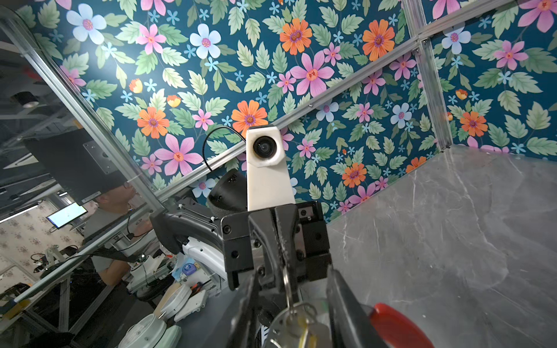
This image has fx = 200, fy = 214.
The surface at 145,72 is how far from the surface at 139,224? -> ~0.502 m
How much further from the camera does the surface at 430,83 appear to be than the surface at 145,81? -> ~0.140 m
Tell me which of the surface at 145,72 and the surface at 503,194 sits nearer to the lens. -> the surface at 503,194
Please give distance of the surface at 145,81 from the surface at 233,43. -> ~0.280 m
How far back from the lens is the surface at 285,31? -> ~0.611 m
